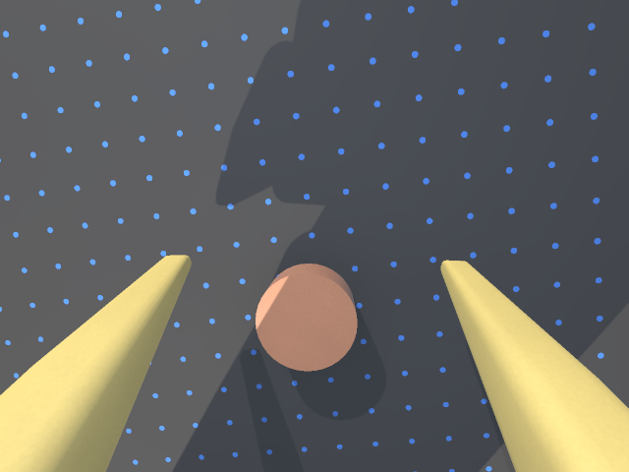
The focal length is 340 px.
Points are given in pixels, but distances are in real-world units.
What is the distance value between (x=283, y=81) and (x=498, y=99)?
0.08 meters

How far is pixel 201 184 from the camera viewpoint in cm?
13.5

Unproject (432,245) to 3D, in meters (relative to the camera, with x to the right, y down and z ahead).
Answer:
(0.046, 0.004, 0.133)

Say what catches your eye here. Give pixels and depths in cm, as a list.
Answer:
- cap (307, 318): 12.2 cm

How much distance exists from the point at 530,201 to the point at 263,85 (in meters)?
0.11

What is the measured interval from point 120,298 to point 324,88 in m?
0.10

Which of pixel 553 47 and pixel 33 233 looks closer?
pixel 553 47

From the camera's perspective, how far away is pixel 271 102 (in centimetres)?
12.9

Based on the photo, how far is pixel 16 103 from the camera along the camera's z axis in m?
0.14

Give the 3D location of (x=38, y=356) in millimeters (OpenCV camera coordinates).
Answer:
(-120, 52, 149)

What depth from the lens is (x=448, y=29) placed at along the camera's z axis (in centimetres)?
12.3

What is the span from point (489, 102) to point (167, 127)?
0.12 m

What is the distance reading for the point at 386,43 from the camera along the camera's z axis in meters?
0.12

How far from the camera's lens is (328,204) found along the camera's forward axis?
133mm

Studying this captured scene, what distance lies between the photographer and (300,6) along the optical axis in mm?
124

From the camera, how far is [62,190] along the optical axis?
139 mm
